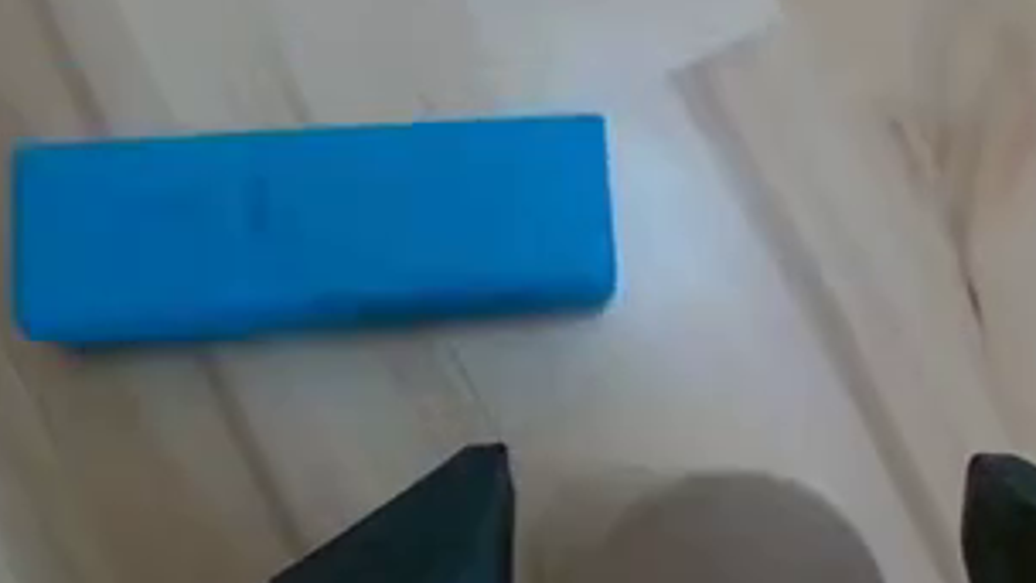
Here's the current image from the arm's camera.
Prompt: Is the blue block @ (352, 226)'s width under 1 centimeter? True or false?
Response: False.

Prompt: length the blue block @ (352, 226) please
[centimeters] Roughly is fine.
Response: Roughly 7 centimeters.

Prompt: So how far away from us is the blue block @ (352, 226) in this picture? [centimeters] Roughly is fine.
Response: Roughly 15 centimeters.

